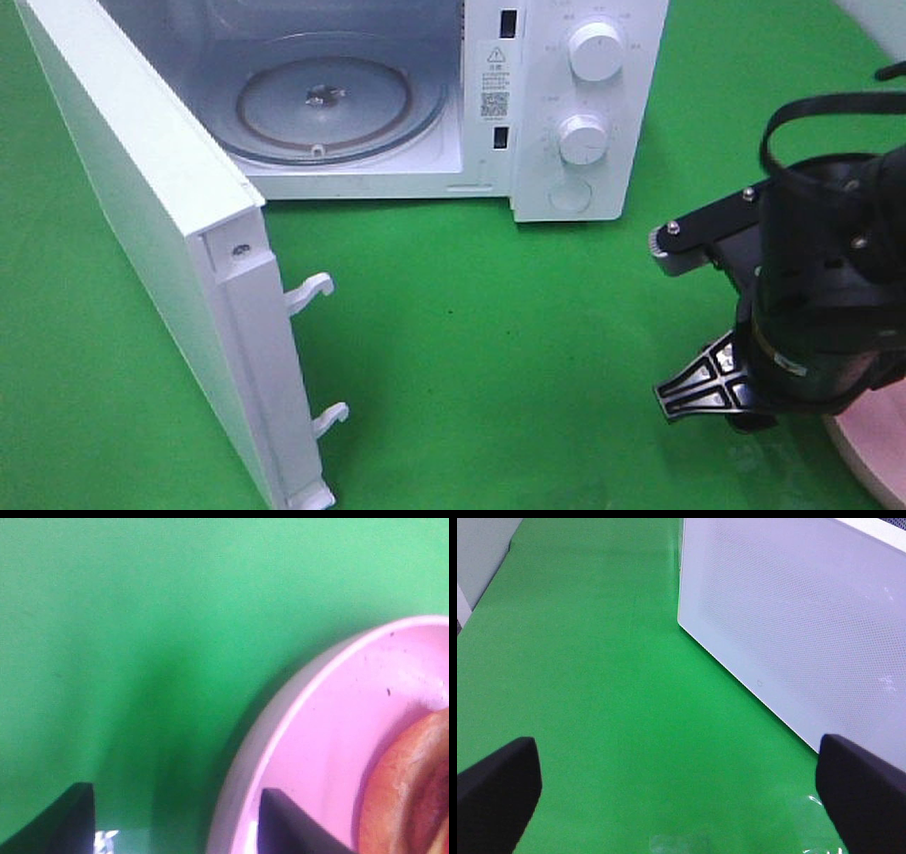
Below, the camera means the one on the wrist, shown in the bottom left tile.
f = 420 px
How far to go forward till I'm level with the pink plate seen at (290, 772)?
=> 42 millimeters
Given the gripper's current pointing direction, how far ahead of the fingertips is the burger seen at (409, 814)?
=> 42 millimeters
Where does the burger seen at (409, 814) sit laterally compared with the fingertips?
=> Right: 92 millimeters
